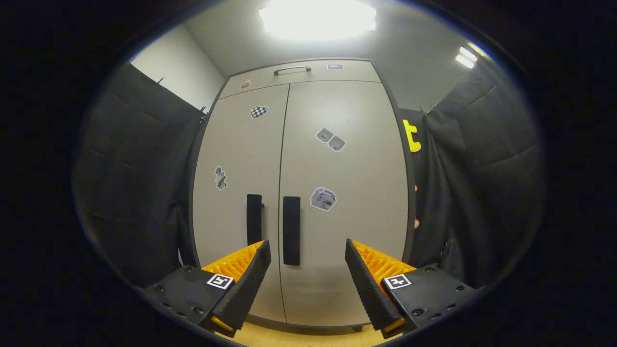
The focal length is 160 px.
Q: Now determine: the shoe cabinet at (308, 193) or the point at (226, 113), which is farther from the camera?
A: The point at (226, 113).
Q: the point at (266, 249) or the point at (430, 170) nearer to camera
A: The point at (266, 249).
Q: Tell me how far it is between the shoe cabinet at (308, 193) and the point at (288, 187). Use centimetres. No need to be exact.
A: About 4 centimeters.
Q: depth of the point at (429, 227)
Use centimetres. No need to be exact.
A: About 70 centimeters.
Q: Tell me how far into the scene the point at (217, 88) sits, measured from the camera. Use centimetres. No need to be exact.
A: About 156 centimeters.
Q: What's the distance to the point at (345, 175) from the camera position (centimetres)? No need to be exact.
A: About 28 centimeters.
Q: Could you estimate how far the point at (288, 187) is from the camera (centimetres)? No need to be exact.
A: About 30 centimeters.
